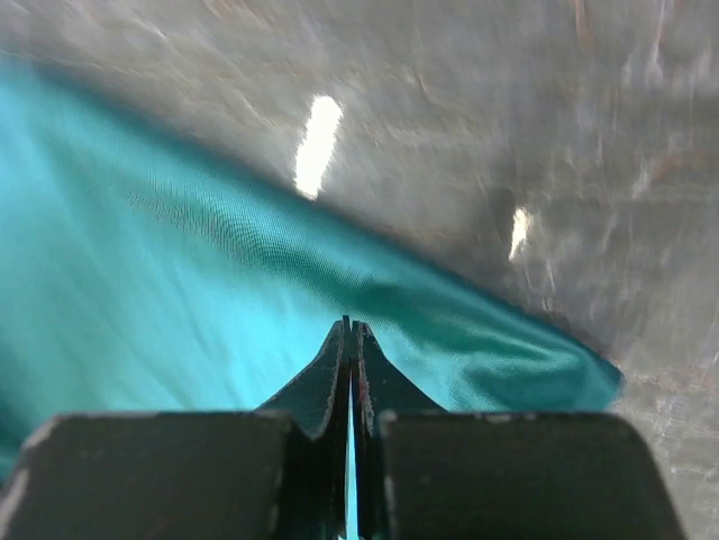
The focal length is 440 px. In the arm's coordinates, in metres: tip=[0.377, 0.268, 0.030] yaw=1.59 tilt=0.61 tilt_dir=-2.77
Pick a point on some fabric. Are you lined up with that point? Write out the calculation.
Fabric: at (171, 281)
Where the gripper would land if it went straight down: (361, 316)
Error right in the picture ≈ -0.081 m
Error up in the picture ≈ 0.007 m
Picture right, in the arm's axes = (cos(yaw), sin(yaw)) = (cos(1.59), sin(1.59)) = (-0.019, 1.000)
Picture up, in the arm's axes = (-sin(yaw), cos(yaw)) = (-1.000, -0.019)
Move = error right × picture right + error up × picture up = -0.081 × (-0.019, 1.000) + 0.007 × (-1.000, -0.019) = (-0.005, -0.081) m
Goal = tip + move = (0.377, 0.268) + (-0.005, -0.081) = (0.372, 0.187) m
Distance to move = √((-0.005)² + (-0.081)²) = 0.081 m
Lined up (within 0.02 m)? 0.081 ≥ 0.02, so no
